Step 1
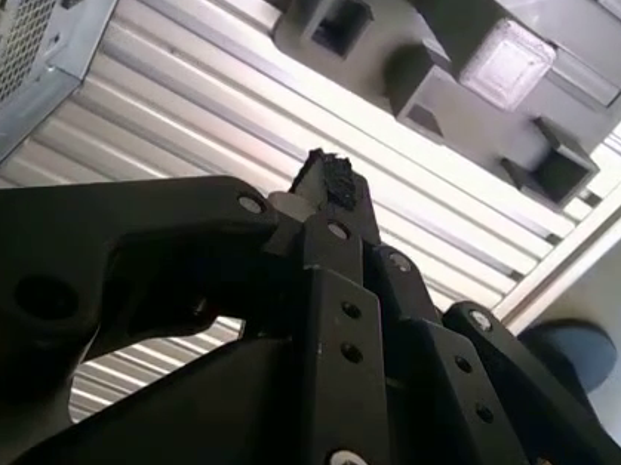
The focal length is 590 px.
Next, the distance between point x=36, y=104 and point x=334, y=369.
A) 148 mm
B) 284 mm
B
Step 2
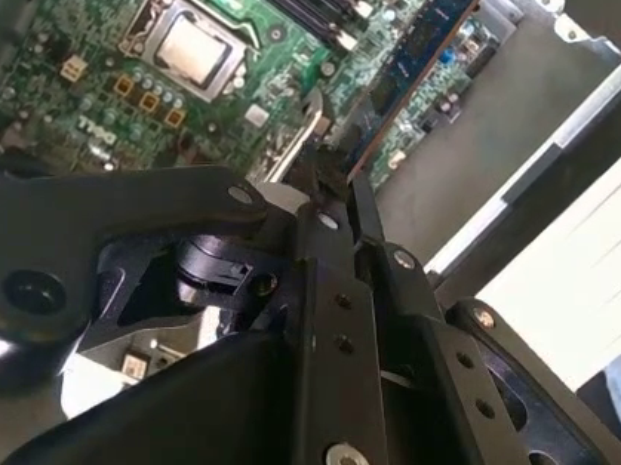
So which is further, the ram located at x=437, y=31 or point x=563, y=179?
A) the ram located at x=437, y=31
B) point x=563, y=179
B
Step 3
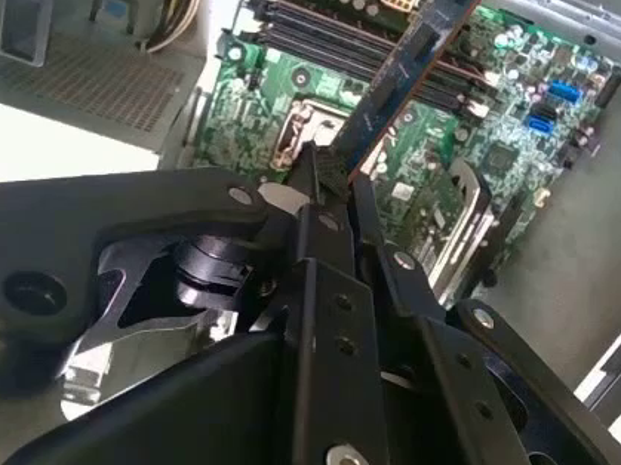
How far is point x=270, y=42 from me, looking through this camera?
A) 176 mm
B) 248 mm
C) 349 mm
C
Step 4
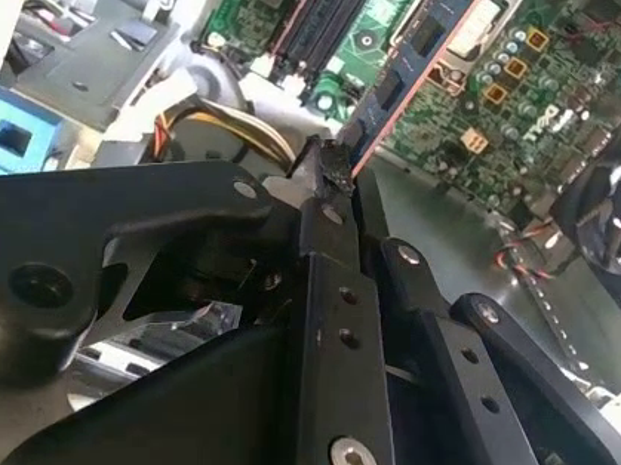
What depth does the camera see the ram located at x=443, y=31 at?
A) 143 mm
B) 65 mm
A
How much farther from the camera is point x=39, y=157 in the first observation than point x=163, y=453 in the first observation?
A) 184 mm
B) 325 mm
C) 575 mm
B
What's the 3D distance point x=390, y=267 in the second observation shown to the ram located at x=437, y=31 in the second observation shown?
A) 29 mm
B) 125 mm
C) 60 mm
C
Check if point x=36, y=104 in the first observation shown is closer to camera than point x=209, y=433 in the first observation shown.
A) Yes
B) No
B
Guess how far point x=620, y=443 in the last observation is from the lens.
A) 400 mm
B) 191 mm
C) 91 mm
C
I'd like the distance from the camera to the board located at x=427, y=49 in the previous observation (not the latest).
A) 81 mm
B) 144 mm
B
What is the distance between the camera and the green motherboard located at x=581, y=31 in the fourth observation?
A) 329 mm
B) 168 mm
A
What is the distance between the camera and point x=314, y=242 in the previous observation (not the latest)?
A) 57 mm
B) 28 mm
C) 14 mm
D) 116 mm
D
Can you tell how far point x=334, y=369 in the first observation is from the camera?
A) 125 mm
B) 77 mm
B
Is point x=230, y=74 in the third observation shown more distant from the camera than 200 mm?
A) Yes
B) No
A
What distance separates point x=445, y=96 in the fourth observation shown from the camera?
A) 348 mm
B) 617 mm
A
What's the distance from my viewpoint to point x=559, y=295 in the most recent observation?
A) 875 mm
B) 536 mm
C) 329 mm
C
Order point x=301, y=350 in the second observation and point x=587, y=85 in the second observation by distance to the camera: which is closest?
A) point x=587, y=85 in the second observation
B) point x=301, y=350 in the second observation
B
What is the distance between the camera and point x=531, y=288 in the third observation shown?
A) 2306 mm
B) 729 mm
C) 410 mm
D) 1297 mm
C
